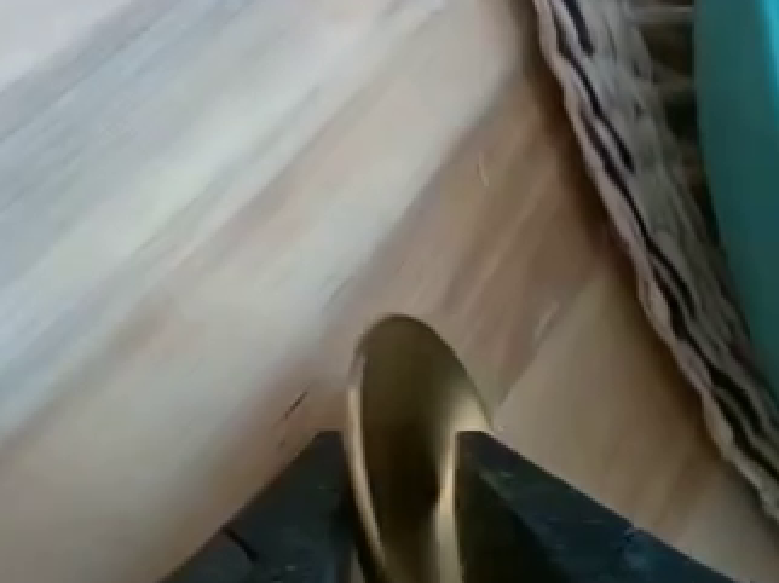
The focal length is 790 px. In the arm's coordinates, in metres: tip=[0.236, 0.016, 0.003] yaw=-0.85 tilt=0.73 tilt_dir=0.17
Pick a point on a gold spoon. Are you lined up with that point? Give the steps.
Gold spoon: at (414, 504)
Going straight down, the gripper lands at: (373, 473)
Offset right in the image ≈ -0.005 m, ignoring height (the point only appears right of the landing spot because of the viewpoint)
Offset up in the image ≈ -0.005 m
Image right, in the arm's axes = (cos(yaw), sin(yaw)) = (cos(-0.85), sin(-0.85)) = (0.660, -0.751)
Image up, in the arm's axes = (-sin(yaw), cos(yaw)) = (0.751, 0.660)
Move = offset right · image right + offset up · image up = -0.005 · (0.660, -0.751) + (-0.005) · (0.751, 0.660) = (-0.007, 0.000) m
New position = tip + move = (0.236, 0.016) + (-0.007, 0.000) = (0.229, 0.016) m
Length of the move = √((-0.007)² + 0.000²) = 0.007 m
Lined up (within 0.02 m)? 0.007 < 0.02, so yes
